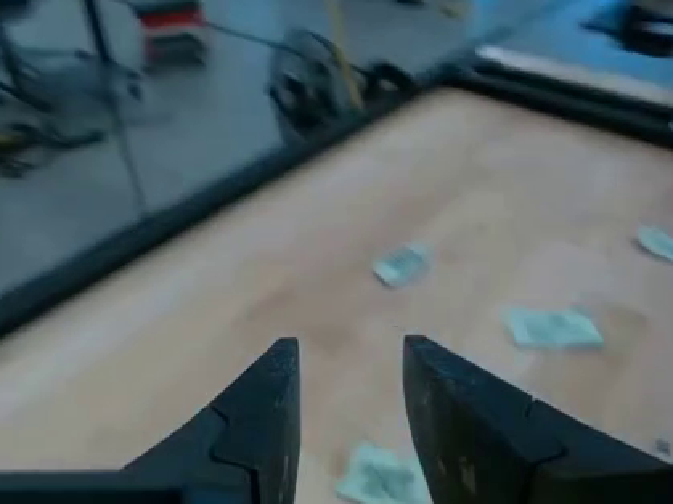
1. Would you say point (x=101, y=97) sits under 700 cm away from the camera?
Yes.
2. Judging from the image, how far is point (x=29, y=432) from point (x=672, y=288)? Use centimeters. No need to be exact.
48 cm.
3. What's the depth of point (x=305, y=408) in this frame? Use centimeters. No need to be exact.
33 cm.
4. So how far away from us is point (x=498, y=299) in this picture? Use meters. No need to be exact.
0.42 m.
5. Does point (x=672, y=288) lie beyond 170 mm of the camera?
Yes.
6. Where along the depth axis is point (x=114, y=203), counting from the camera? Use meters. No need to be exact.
2.03 m.
